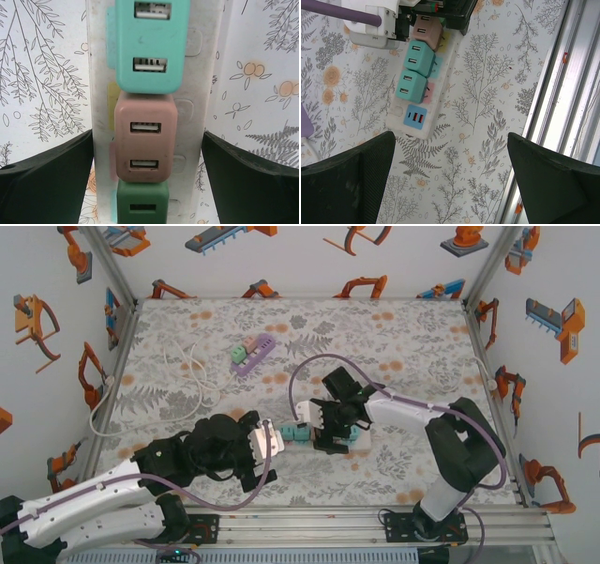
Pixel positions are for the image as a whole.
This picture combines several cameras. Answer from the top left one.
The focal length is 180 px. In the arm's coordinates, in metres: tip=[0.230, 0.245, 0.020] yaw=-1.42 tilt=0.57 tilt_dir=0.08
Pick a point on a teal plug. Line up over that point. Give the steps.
Teal plug: pixel (148, 42)
Going straight down, the gripper lands at: (148, 134)
Offset right in the image ≈ -0.002 m
Offset up in the image ≈ 0.066 m
Image right, in the arm's axes = (cos(yaw), sin(yaw)) = (cos(-1.42), sin(-1.42)) = (0.150, -0.989)
Image up, in the arm's axes = (-sin(yaw), cos(yaw)) = (0.989, 0.150)
Move = offset right × image right + offset up × image up = -0.002 × (0.150, -0.989) + 0.066 × (0.989, 0.150) = (0.065, 0.012) m
Goal = tip + move = (0.230, 0.245) + (0.065, 0.012) = (0.295, 0.257) m
Distance to move = √(0.065² + 0.012²) = 0.066 m
Lined up already (within 0.02 m)? 0.066 ≥ 0.02, so no
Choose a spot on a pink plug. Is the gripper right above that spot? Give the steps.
Pink plug: pixel (146, 142)
Going straight down, the gripper lands at: (148, 134)
Offset right in the image ≈ -0.003 m
Offset up in the image ≈ 0.027 m (measured in the arm's xy plane; from this camera angle, the point appears below the landing spot)
Image right, in the arm's axes = (cos(yaw), sin(yaw)) = (cos(-1.42), sin(-1.42)) = (0.150, -0.989)
Image up, in the arm's axes = (-sin(yaw), cos(yaw)) = (0.989, 0.150)
Move = offset right × image right + offset up × image up = -0.003 × (0.150, -0.989) + 0.027 × (0.989, 0.150) = (0.026, 0.007) m
Goal = tip + move = (0.230, 0.245) + (0.026, 0.007) = (0.256, 0.252) m
Distance to move = √(0.026² + 0.007²) = 0.027 m
Lined up (within 0.02 m)? 0.027 ≥ 0.02, so no
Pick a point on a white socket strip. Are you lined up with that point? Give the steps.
White socket strip: pixel (208, 84)
Going straight down, the gripper lands at: (148, 134)
Offset right in the image ≈ 0.037 m
Offset up in the image ≈ 0.044 m
Image right, in the arm's axes = (cos(yaw), sin(yaw)) = (cos(-1.42), sin(-1.42)) = (0.150, -0.989)
Image up, in the arm's axes = (-sin(yaw), cos(yaw)) = (0.989, 0.150)
Move = offset right × image right + offset up × image up = 0.037 × (0.150, -0.989) + 0.044 × (0.989, 0.150) = (0.049, -0.030) m
Goal = tip + move = (0.230, 0.245) + (0.049, -0.030) = (0.279, 0.215) m
Distance to move = √(0.049² + (-0.030)²) = 0.057 m
Lined up (within 0.02 m)? 0.057 ≥ 0.02, so no
